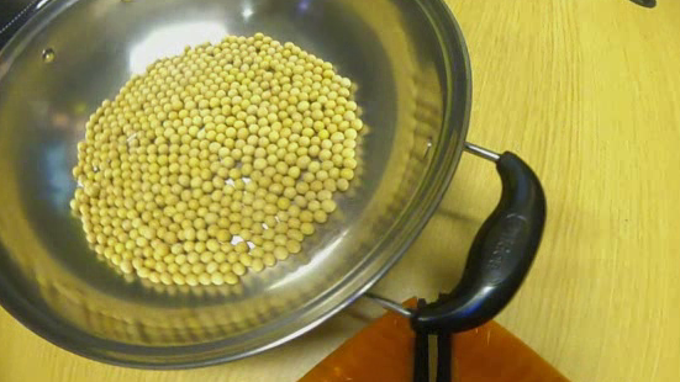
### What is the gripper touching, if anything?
Apparently the pan's black handle.

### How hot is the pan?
I can't tell the pan's temperature from a photo.

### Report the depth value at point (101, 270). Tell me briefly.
Approximately 0.171 m.

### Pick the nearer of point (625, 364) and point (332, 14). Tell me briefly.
point (625, 364)

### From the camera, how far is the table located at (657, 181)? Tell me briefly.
Around 0.201 m.

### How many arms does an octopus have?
Eight.

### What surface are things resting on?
They are on a light, yellowish wood-grain surface.

